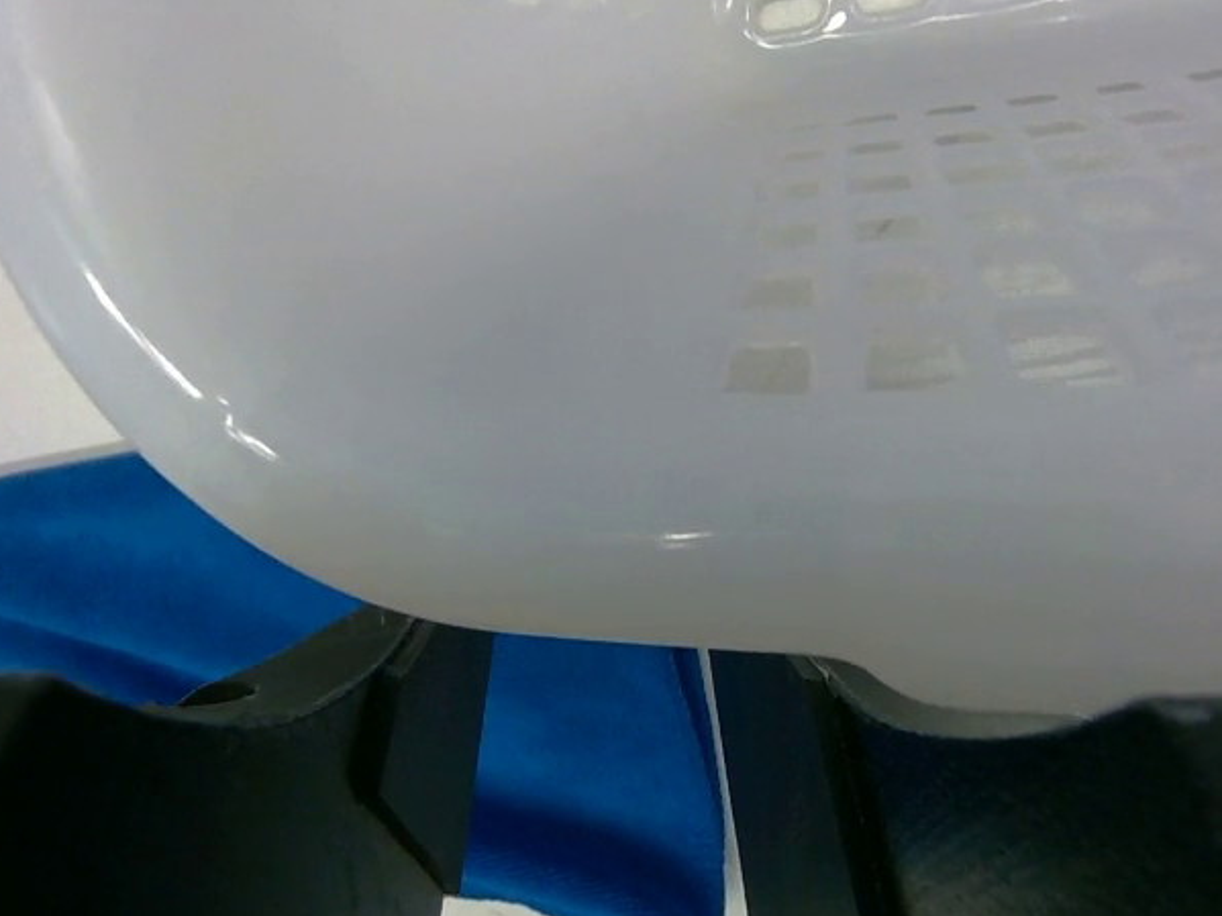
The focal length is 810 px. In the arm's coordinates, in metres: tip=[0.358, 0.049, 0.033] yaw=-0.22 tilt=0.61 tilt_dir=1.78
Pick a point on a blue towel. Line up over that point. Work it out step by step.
Blue towel: pixel (84, 574)
Where the gripper would land: (630, 499)
Offset right in the image ≈ -0.152 m
Offset up in the image ≈ -0.037 m
Image right, in the arm's axes = (cos(yaw), sin(yaw)) = (cos(-0.22), sin(-0.22)) = (0.976, -0.218)
Image up, in the arm's axes = (-sin(yaw), cos(yaw)) = (0.218, 0.976)
Move = offset right × image right + offset up × image up = -0.152 × (0.976, -0.218) + (-0.037) × (0.218, 0.976) = (-0.156, -0.003) m
Goal = tip + move = (0.358, 0.049) + (-0.156, -0.003) = (0.202, 0.046) m
Length of the move = √((-0.156)² + (-0.003)²) = 0.156 m
Already lined up (within 0.02 m)? 0.156 ≥ 0.02, so no
